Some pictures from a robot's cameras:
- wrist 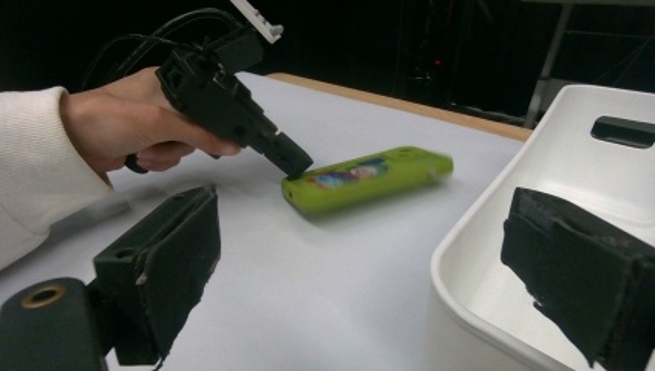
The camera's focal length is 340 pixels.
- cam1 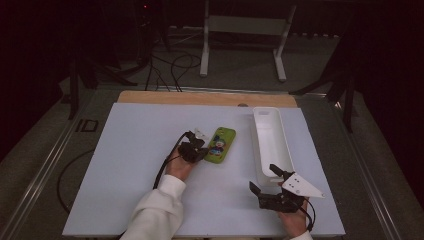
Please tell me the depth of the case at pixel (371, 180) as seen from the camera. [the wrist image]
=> 11.3 inches.
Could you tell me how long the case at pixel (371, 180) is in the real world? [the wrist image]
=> 6.1 inches.
